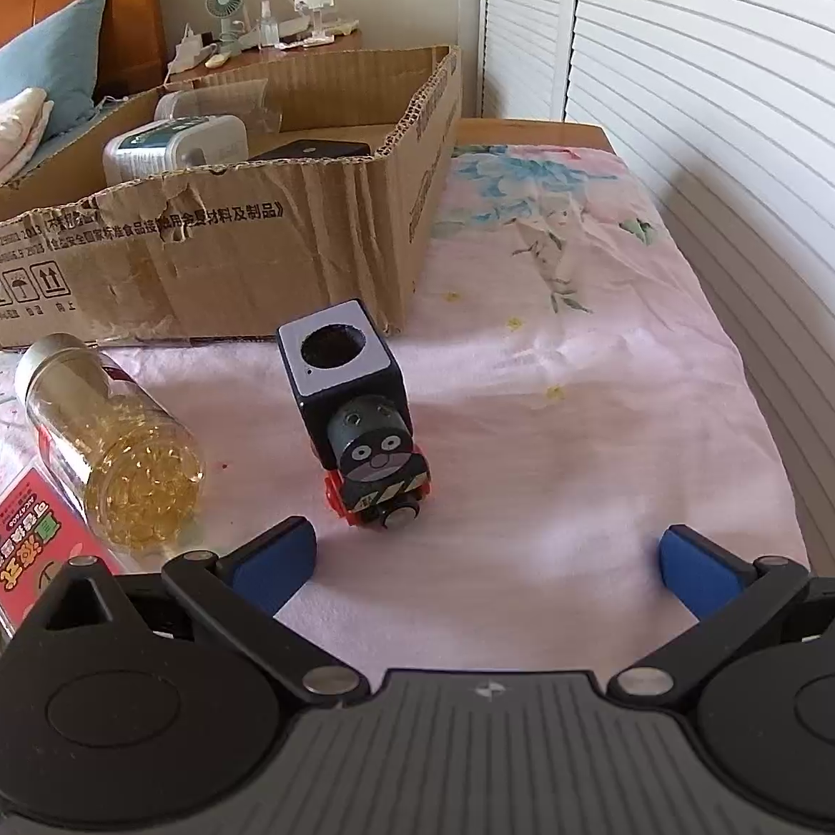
> The toy train less wide than 2 inches? (yes/no)
yes
> Give an estimate of the overall length of the toy train.
2.5 inches
> Give me the range from the camera to the cardboard box at pixel (235, 249).
6.6 inches
